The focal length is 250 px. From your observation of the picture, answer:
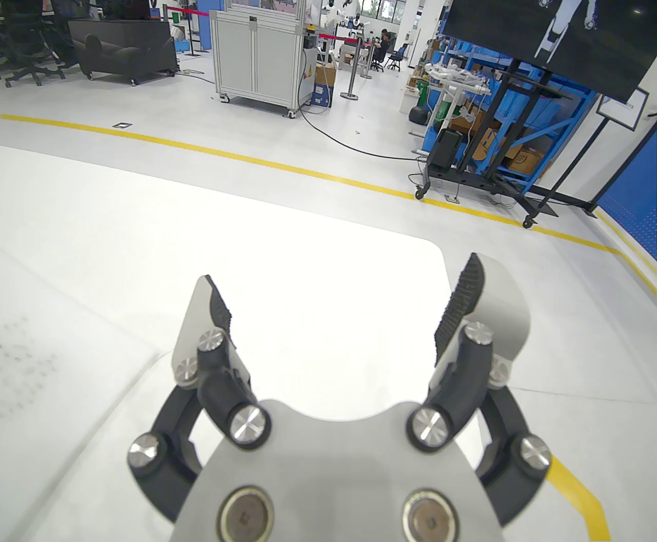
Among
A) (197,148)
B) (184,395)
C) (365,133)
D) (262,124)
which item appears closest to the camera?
(184,395)

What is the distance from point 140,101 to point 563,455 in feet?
12.988

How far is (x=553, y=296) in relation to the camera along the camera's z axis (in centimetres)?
137.3

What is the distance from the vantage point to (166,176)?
1.555m

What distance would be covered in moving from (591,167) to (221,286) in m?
3.358

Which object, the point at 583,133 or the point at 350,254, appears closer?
the point at 350,254

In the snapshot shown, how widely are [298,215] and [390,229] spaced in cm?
124.0

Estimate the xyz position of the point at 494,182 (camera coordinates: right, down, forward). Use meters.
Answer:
(1.394, -0.621, 2.071)

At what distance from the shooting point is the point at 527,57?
4.635 ft

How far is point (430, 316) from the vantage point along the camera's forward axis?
331 millimetres

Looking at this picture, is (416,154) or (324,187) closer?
(324,187)

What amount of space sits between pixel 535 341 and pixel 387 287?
1.234 meters

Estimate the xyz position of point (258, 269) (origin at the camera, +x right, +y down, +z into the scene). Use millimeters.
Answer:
(-99, 18, 336)

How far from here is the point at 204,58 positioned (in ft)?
13.642

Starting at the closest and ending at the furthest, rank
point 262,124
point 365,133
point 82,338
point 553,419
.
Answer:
point 82,338 → point 553,419 → point 262,124 → point 365,133

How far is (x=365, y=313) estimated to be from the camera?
0.318 metres

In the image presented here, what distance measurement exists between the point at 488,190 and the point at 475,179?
0.158 meters

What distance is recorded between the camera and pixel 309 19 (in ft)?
7.971

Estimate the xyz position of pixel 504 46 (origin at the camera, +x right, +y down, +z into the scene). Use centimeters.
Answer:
(106.0, -127.6, 141.1)

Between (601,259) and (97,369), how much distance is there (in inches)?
109.17

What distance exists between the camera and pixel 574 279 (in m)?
1.524

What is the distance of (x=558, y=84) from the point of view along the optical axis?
1.765 meters
